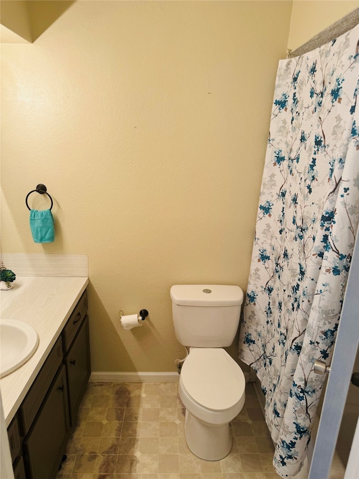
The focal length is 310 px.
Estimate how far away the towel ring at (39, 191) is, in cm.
181.3
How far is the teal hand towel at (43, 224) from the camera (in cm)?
181.9
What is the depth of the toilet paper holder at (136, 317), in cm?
204.3
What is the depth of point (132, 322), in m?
2.002
